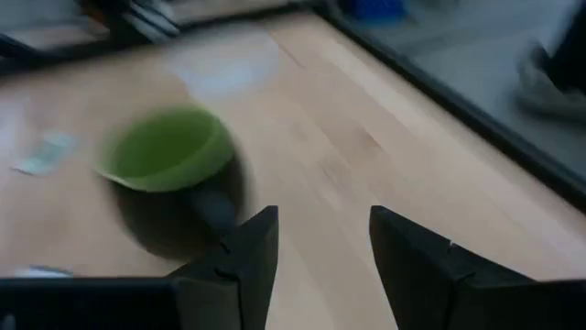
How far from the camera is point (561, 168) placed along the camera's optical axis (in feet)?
0.971

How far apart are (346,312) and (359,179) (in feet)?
0.434

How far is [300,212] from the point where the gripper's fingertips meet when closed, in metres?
0.173

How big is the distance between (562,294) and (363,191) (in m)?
0.262

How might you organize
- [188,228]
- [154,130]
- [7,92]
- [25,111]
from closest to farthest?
[188,228], [154,130], [25,111], [7,92]

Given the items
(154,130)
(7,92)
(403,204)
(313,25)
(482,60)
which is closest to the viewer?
(154,130)

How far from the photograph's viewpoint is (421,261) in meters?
0.069

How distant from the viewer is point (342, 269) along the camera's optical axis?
9.52 inches

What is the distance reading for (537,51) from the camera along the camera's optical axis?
1713mm

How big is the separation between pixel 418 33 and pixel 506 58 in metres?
0.746

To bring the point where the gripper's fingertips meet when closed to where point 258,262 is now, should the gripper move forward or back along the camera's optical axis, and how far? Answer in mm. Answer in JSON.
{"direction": "back", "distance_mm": 37}

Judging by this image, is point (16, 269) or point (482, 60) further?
point (482, 60)

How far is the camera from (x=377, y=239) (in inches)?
3.79

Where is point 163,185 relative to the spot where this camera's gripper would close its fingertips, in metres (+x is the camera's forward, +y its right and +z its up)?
(0.063, -0.087, 0.007)

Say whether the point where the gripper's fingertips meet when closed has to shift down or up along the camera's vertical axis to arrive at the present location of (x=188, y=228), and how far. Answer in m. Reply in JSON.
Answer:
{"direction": "down", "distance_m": 0.023}

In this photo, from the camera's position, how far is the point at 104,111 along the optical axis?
0.394 m

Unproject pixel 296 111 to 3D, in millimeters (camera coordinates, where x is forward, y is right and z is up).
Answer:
(385, 2, 71)

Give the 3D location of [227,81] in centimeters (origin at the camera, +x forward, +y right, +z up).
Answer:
(43.8, -10.0, 12.6)

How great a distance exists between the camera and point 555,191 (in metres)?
0.291

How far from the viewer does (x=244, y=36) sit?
54.2 centimetres

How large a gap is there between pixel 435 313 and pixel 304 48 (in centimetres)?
50.1

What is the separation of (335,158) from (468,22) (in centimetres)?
326.3

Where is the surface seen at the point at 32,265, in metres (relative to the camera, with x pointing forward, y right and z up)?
(0.248, -0.222, -0.084)

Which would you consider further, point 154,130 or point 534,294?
point 154,130

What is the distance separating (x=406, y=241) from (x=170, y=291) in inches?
2.39

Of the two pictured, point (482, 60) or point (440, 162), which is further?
point (482, 60)

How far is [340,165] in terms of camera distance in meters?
0.320
